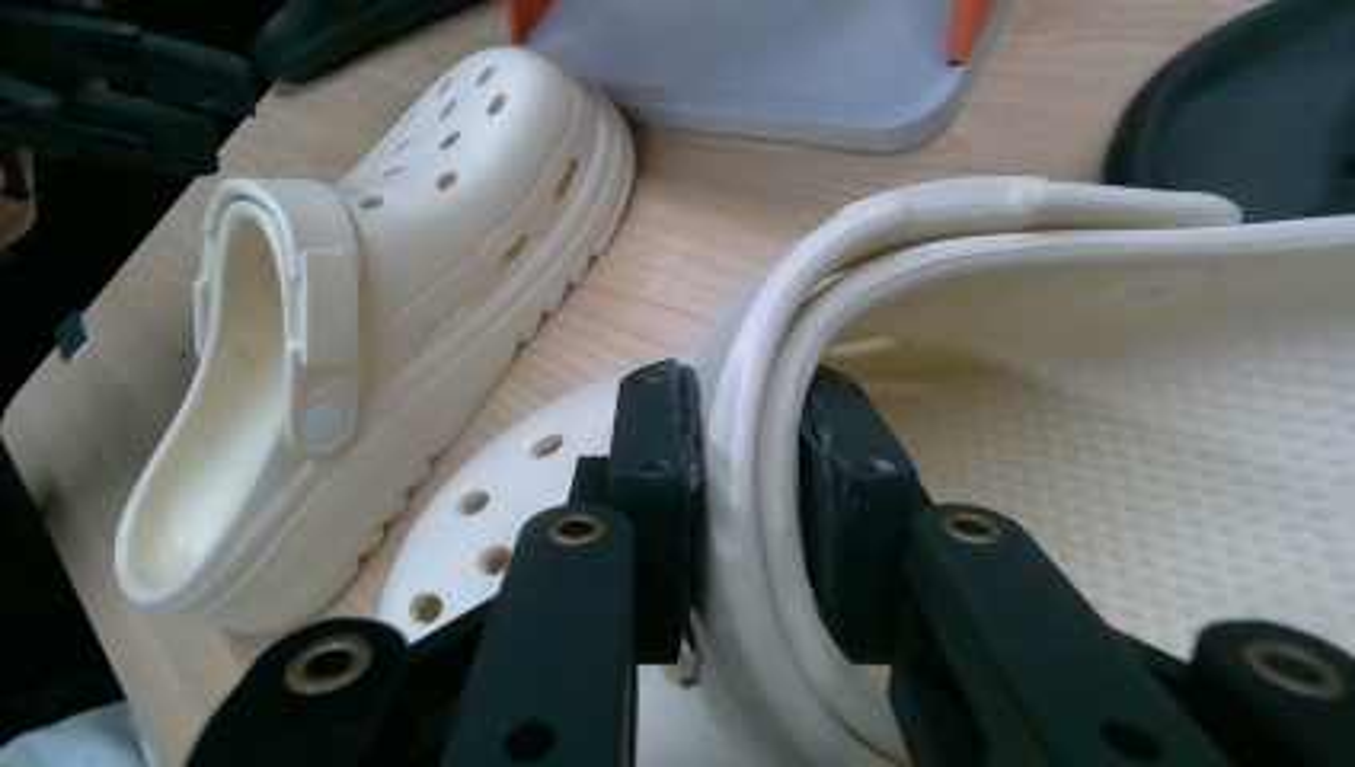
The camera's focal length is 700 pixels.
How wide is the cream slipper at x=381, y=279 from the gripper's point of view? 11cm
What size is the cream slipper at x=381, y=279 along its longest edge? 24cm
